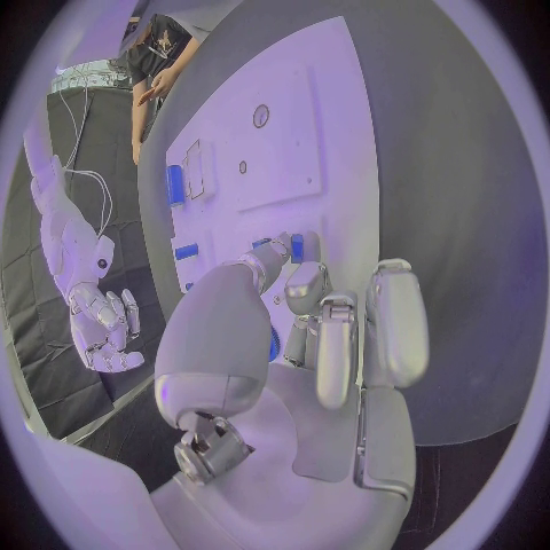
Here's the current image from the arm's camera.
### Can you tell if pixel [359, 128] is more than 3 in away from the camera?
Yes

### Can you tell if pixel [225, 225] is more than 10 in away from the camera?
No

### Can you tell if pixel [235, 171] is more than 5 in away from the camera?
Yes

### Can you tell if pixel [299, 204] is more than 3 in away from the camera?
Yes

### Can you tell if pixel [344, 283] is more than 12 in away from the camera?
No

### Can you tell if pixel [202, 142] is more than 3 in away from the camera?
Yes

